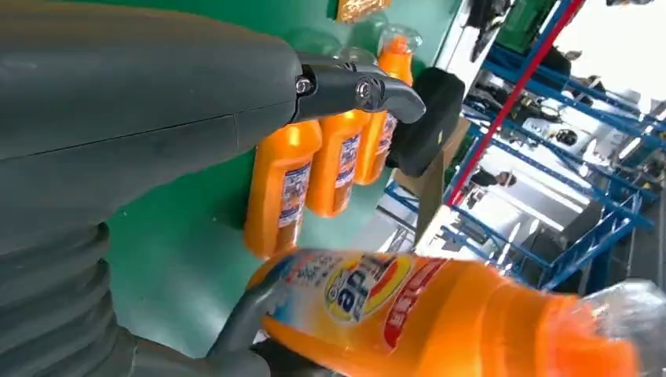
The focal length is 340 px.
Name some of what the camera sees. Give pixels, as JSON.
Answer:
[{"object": "held bottle", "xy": [439, 313]}]

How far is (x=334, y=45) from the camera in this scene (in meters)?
0.447

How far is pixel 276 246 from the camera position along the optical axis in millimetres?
477
